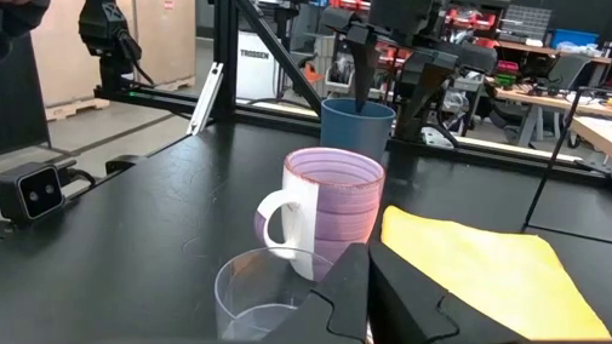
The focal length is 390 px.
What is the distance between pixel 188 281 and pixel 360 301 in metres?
0.291

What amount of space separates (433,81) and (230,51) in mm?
442

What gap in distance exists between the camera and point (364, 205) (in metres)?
0.314

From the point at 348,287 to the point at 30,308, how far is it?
307 millimetres

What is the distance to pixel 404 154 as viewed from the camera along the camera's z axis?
701 mm

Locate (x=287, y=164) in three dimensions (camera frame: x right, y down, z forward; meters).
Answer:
(-0.014, -0.006, 0.323)

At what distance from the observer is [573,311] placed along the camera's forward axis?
33.0cm

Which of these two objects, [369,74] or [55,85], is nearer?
[369,74]

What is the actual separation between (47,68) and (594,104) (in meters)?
3.566

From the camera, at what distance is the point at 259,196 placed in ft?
1.606

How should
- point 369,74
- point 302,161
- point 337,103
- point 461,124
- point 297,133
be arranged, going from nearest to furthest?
point 302,161 → point 369,74 → point 337,103 → point 297,133 → point 461,124

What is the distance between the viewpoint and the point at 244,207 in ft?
1.506

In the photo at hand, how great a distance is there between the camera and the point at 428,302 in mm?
68

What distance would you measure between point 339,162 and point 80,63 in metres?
3.350

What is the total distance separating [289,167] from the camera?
319mm

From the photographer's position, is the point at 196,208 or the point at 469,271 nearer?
the point at 469,271

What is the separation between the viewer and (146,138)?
9.821 feet

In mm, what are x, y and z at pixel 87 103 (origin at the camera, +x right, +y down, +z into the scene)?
(-1751, -546, 3274)

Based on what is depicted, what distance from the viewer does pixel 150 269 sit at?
34.1 cm

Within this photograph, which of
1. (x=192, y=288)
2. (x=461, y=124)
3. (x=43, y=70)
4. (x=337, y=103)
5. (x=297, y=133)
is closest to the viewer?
(x=192, y=288)

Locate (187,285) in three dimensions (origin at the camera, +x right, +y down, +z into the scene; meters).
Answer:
(-0.098, 0.094, 0.327)

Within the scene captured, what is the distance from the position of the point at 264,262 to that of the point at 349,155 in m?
0.157

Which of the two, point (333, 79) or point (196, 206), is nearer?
point (196, 206)
